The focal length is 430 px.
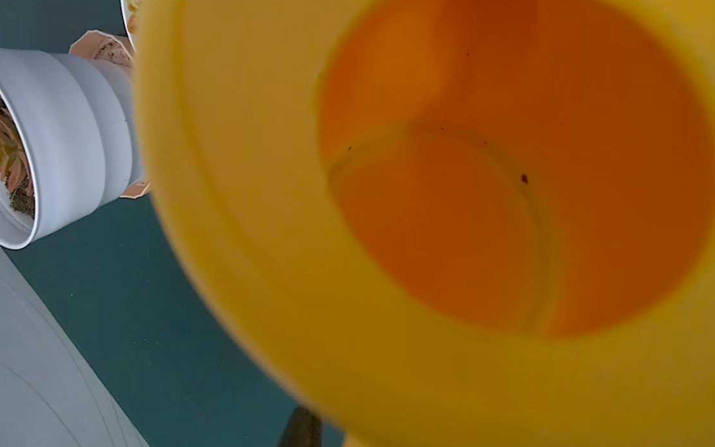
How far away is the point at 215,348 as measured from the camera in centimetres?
42.9

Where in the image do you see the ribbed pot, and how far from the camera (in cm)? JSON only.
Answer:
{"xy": [70, 130], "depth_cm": 27.6}

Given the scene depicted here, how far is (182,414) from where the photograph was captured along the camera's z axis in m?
0.502

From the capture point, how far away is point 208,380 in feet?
1.483

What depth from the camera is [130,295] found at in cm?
48.1

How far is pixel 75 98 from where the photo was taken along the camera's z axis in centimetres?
28.1

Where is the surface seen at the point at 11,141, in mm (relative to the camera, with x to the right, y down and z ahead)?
(-241, -54, 296)

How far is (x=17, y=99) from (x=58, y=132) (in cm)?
2.6

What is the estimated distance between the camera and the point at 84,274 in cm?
52.6

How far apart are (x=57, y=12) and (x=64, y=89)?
184mm

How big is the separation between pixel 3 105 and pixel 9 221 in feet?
0.293

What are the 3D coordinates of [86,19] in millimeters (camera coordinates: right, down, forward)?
(-247, -174, 379)

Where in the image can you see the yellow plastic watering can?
(482, 150)

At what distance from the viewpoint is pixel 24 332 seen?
0.617 m

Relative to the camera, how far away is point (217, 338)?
16.62 inches

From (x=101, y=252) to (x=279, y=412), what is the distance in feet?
0.871
